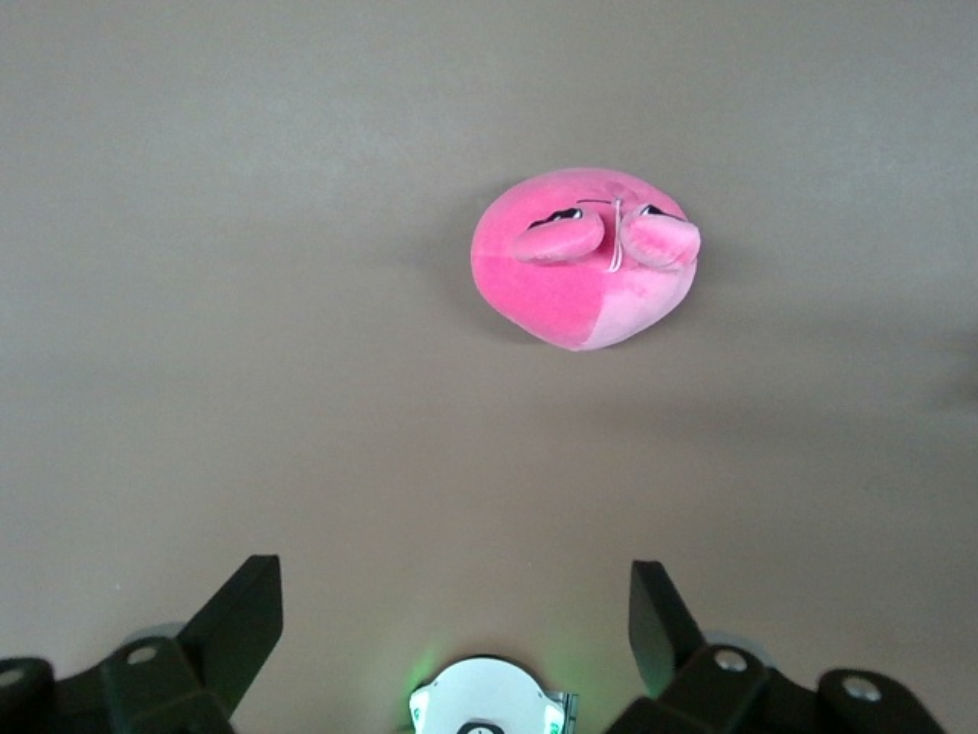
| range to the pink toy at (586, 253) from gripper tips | 27.3 centimeters. |
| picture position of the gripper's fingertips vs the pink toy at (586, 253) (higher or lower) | Lower. |
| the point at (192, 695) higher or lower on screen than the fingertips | Lower. |
